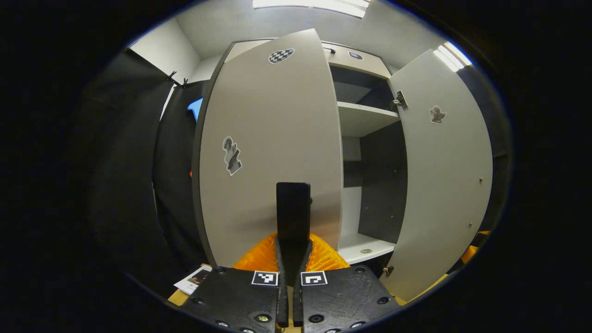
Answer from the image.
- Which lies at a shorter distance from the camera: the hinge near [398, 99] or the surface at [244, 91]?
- The surface at [244, 91]
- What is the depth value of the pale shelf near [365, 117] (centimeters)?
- 32 cm
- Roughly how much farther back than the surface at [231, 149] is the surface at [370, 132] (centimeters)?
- 23 cm
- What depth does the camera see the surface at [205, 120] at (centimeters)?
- 21 cm
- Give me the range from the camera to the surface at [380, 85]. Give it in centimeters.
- 34 cm
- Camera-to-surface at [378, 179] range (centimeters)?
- 44 cm
